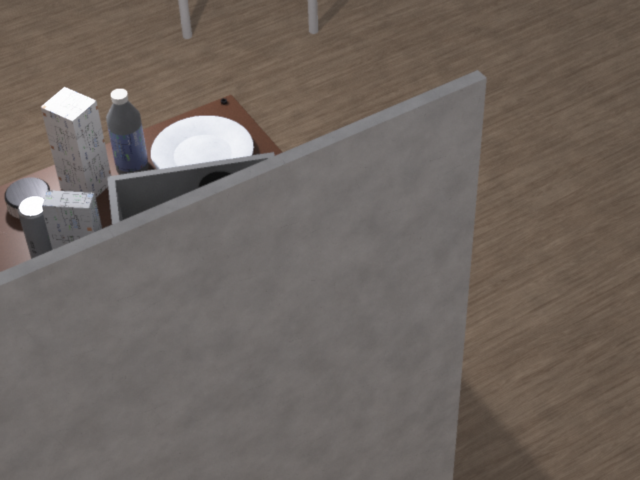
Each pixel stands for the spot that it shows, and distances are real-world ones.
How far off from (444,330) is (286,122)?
1581 millimetres

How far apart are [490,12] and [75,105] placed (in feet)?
6.265

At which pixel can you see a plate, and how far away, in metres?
(200, 142), 2.481 metres

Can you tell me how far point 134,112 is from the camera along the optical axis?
2.340 m

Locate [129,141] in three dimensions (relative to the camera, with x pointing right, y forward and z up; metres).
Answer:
(-0.355, 2.359, 0.184)

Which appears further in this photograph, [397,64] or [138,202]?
[397,64]

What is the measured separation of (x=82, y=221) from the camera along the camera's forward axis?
2.153 m

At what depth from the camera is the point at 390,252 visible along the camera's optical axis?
1831 millimetres

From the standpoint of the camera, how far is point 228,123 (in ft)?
8.206

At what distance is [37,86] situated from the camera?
366.6 cm

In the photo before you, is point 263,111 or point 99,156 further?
point 263,111

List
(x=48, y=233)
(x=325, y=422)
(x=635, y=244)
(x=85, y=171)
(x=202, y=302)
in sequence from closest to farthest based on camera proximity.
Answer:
(x=202, y=302), (x=325, y=422), (x=48, y=233), (x=85, y=171), (x=635, y=244)

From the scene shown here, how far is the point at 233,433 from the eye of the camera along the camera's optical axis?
6.253ft

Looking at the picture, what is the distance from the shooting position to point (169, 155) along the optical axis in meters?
2.453

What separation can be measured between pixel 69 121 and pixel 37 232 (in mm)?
207

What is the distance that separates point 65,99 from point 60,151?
103 mm

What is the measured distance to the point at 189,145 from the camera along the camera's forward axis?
2476mm

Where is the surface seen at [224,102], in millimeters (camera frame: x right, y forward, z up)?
(-193, 2560, 278)
